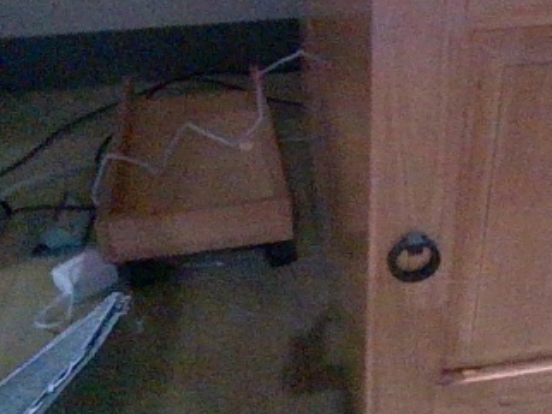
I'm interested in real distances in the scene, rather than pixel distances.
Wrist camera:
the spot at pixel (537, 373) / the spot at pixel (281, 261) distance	43.4 cm
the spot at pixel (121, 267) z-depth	93.1 cm
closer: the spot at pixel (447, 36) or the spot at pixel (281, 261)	the spot at pixel (447, 36)
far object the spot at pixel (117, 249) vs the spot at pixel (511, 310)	the spot at pixel (117, 249)
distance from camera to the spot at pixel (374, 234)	47.7 cm
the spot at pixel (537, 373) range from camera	58.5 cm
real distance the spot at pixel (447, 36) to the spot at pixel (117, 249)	57.9 cm
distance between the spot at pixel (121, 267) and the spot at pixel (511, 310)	55.4 cm
